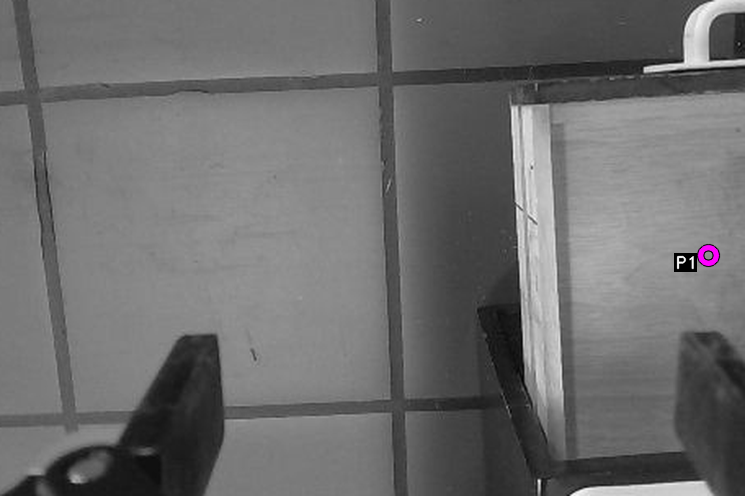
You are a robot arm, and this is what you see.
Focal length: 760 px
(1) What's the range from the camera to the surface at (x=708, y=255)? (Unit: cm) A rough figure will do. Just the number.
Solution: 41
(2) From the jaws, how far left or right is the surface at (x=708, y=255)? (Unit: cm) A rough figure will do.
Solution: right by 15
